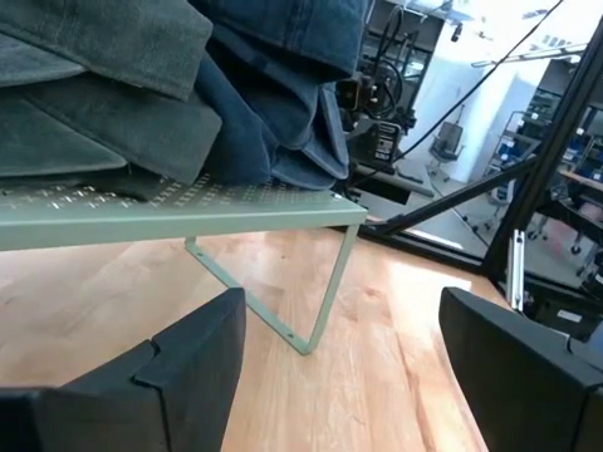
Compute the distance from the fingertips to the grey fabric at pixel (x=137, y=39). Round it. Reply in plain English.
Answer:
Straight-line range from the fingertips to the grey fabric at pixel (x=137, y=39): 6 in.
